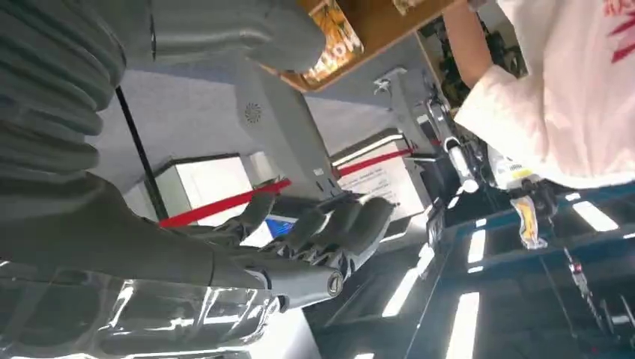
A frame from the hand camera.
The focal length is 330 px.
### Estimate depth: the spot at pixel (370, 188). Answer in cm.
roughly 505.4 centimetres

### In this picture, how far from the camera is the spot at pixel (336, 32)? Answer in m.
roughly 0.250 metres

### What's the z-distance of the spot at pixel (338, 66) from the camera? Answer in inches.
roughly 10.4 inches

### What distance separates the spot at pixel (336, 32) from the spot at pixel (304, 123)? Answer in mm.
roughly 1177 millimetres

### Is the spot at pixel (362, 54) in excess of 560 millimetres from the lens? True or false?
false

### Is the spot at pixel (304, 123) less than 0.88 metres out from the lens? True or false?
false

